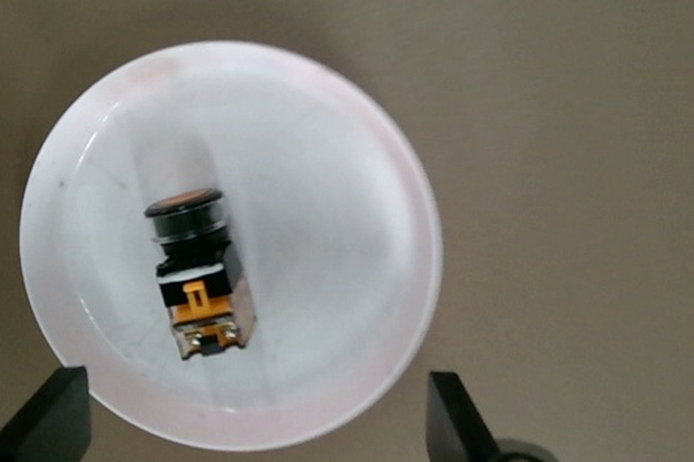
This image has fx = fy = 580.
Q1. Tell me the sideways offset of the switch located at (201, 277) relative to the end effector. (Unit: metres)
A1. 0.03 metres left

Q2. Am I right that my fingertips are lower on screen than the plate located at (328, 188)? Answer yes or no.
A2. Yes

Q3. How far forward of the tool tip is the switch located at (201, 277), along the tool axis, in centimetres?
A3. 7 centimetres

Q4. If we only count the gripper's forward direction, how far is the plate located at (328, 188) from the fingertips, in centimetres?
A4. 10 centimetres

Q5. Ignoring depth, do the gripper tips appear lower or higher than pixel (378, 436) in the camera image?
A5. Higher

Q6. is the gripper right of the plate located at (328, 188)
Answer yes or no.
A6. No

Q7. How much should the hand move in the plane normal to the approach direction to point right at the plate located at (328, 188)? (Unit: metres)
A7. 0.02 metres right, then 0.04 metres up

